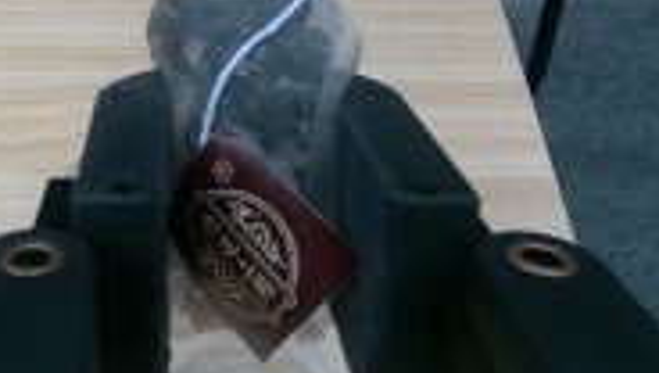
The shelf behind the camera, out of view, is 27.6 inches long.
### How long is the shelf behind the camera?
27.6 inches

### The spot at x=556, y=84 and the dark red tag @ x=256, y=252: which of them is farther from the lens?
spot at x=556, y=84

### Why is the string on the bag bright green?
It isn't green; the string is whitish.

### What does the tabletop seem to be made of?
It seems to be made of light-coloured wood or a wood-look laminate.

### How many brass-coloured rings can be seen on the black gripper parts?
There are two brass-coloured rings.

